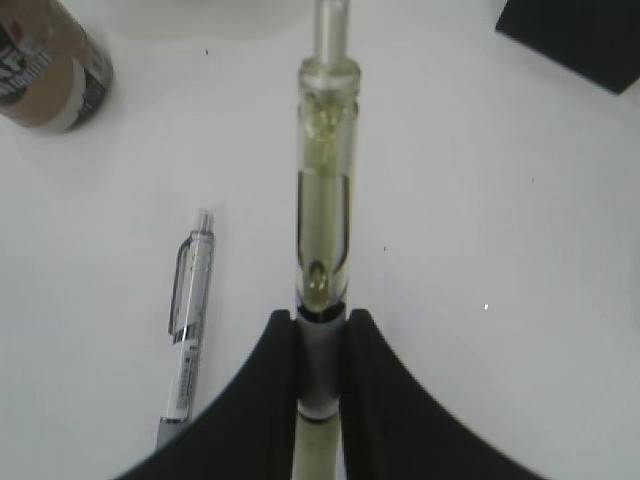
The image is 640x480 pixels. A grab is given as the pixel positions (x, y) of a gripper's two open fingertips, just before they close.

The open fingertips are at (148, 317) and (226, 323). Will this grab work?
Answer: Yes

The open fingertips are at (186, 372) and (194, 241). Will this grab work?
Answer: No

